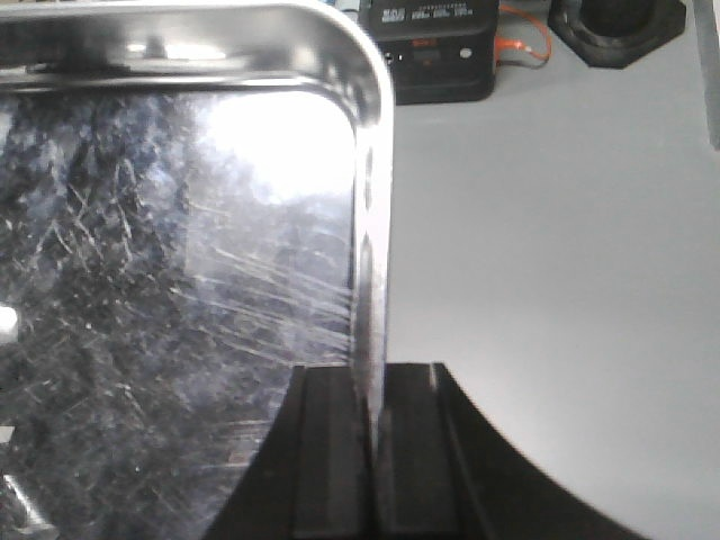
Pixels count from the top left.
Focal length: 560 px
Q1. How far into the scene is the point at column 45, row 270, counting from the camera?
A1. Approximately 16.0 centimeters

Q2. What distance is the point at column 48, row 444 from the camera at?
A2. Approximately 15.3 centimeters

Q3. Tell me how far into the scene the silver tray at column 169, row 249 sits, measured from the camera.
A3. Approximately 15.2 centimeters

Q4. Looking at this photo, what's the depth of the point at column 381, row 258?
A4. Approximately 14.0 centimeters

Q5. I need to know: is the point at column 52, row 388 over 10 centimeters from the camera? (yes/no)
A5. Yes

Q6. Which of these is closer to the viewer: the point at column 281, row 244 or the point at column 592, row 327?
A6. The point at column 281, row 244

